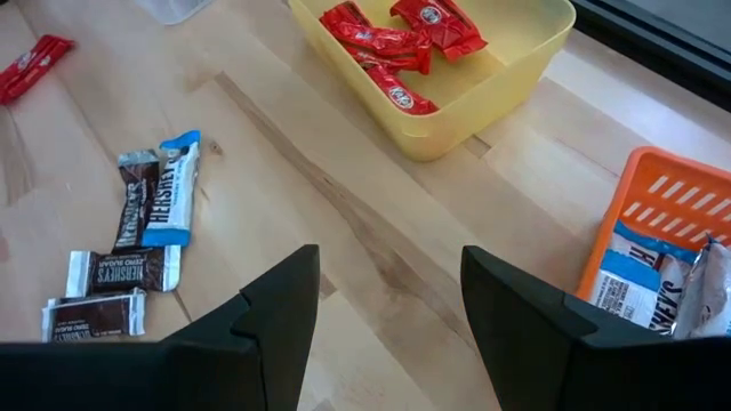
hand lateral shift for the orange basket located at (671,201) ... right by 6.1 inches
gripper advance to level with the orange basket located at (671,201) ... 3.5 inches
